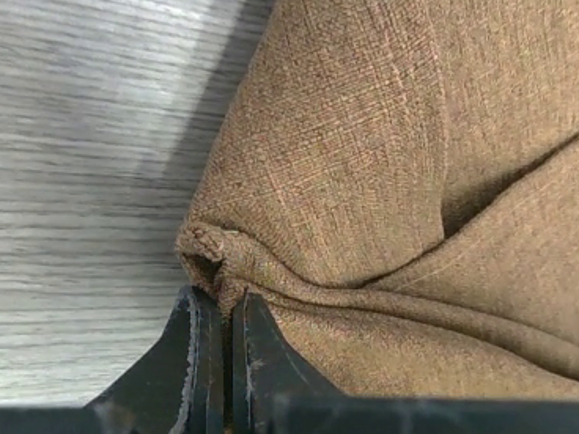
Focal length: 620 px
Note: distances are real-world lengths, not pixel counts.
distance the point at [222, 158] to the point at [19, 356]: 72 mm
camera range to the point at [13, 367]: 149 mm
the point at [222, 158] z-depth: 139 mm
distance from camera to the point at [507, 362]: 200 mm
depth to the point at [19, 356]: 149 mm
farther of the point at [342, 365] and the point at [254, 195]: The point at [342, 365]
